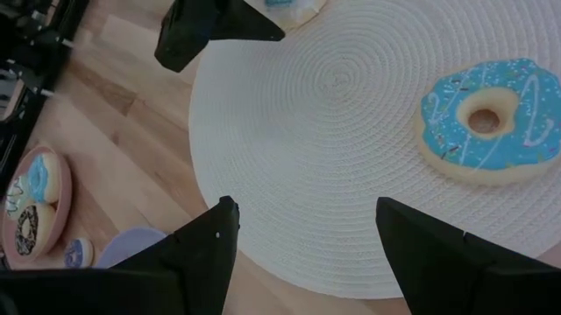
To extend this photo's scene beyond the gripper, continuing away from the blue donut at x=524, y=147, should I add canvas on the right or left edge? Left
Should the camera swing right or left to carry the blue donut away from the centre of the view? Left
